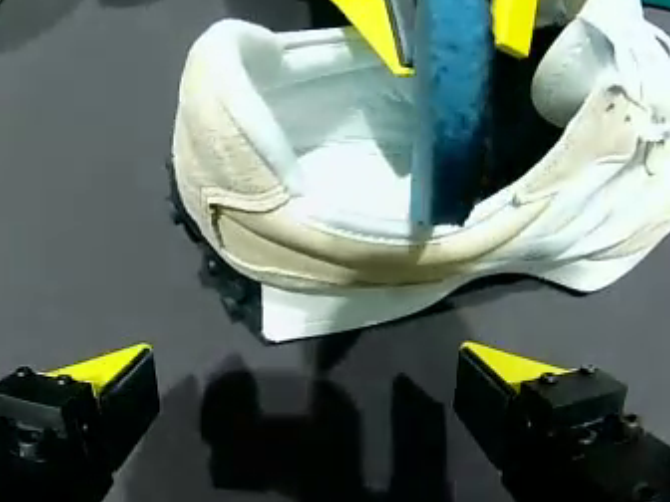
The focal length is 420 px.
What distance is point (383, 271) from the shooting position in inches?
4.63

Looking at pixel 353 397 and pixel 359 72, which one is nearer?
pixel 359 72

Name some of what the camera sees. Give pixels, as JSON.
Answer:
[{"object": "insole", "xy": [451, 4]}, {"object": "shoe", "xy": [318, 170]}]

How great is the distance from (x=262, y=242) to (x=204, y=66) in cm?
4.6

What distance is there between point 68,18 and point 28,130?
12.2cm

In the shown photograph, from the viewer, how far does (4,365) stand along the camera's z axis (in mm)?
168

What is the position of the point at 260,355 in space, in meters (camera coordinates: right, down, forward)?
(-0.032, 0.046, 0.177)

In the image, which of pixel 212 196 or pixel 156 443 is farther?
pixel 156 443

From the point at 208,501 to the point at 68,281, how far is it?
127 mm

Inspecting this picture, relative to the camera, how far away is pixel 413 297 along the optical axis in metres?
0.165

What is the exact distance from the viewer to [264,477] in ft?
0.519

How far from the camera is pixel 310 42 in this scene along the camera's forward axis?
0.121 meters

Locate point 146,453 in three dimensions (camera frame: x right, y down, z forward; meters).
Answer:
(-0.081, 0.093, 0.159)

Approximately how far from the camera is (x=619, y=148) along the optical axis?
102 millimetres

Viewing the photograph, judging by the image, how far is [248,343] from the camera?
0.178 meters

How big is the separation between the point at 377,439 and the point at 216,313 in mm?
89

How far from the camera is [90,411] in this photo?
7.1 cm

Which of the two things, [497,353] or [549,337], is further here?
[549,337]
